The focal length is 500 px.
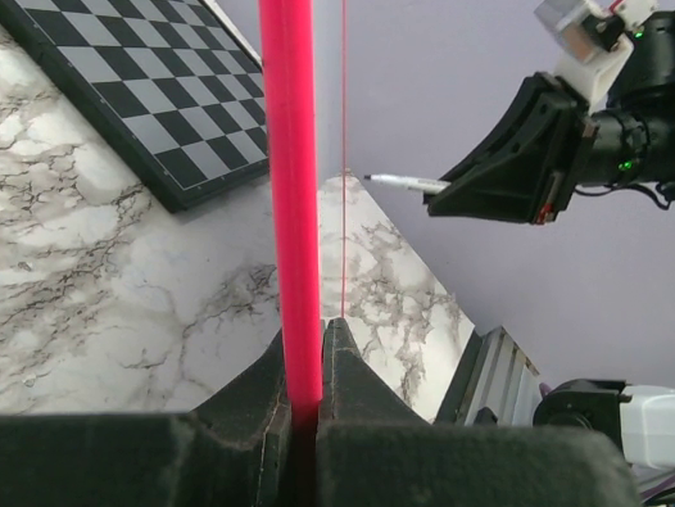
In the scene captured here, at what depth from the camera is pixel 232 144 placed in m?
0.476

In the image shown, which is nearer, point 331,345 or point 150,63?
point 331,345

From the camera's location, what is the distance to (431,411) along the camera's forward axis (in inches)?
19.16

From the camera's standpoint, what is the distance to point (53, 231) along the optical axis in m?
0.302

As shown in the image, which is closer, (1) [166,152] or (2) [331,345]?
(2) [331,345]

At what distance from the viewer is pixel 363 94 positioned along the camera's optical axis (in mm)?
728

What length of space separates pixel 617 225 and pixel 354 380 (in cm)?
66.1

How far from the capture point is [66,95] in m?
0.381

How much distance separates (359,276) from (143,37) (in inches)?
12.44

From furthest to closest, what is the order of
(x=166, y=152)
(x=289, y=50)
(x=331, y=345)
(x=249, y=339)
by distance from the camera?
(x=166, y=152)
(x=249, y=339)
(x=331, y=345)
(x=289, y=50)

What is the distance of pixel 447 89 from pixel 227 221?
1.302 feet

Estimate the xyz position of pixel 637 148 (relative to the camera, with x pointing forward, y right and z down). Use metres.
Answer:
(0.364, 0.218, -0.076)

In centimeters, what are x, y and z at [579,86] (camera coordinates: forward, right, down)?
(35.2, 16.9, -11.6)

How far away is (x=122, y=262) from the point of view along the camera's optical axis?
1.069 ft

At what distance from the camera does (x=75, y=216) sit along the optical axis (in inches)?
12.63

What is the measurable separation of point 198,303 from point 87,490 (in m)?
0.332

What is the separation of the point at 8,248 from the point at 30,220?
27mm

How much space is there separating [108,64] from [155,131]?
70mm

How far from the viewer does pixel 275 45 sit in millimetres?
62

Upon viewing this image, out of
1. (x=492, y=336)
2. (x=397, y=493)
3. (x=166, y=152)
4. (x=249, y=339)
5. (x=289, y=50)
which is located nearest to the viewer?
(x=397, y=493)

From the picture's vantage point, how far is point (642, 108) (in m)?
0.379

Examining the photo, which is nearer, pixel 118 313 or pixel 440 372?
pixel 118 313

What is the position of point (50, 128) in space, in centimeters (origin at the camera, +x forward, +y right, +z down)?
(35.1, -20.1, -8.7)
